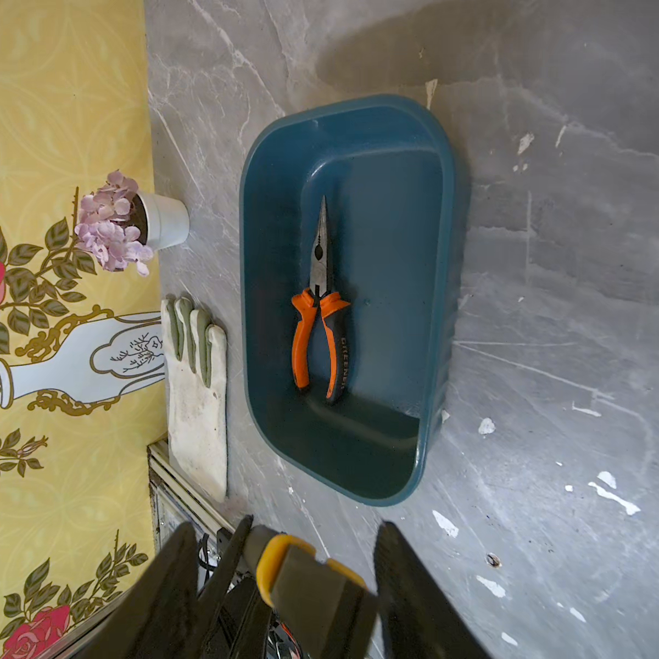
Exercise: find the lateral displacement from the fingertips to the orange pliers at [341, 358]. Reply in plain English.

To be in line with the orange pliers at [341, 358], the fingertips should slide 5.1 cm right.

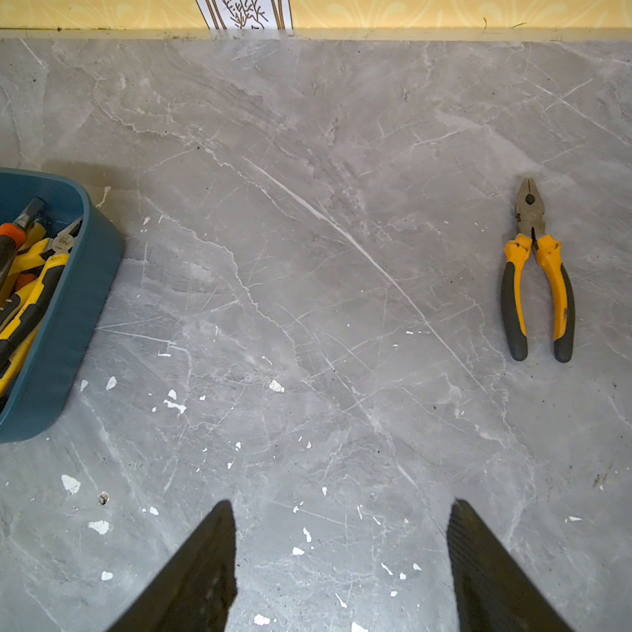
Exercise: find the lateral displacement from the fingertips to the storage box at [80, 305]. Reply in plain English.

To be in line with the storage box at [80, 305], the fingertips should slide 24.6 cm left.

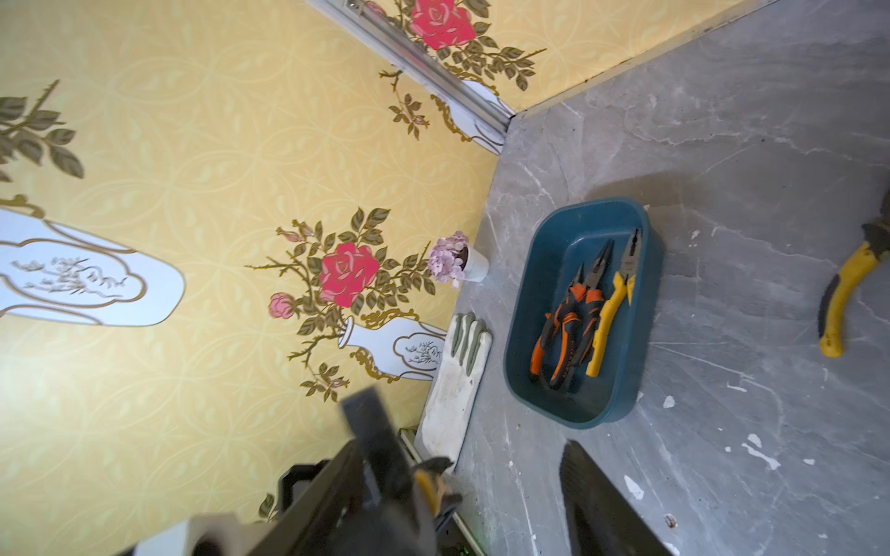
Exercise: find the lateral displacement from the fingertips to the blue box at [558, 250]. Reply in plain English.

To be in line with the blue box at [558, 250], the fingertips should slide 15.0 cm right.

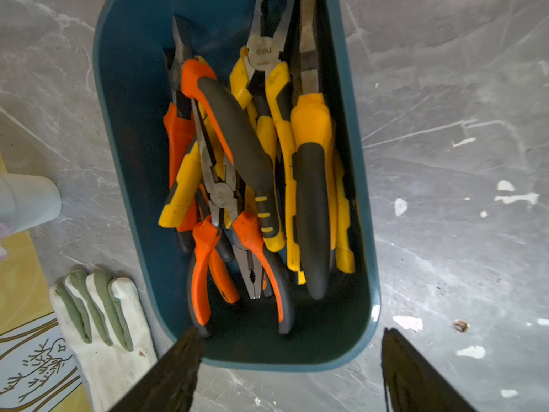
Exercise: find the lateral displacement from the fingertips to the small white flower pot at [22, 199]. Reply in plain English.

To be in line with the small white flower pot at [22, 199], the fingertips should slide 27.9 cm left.

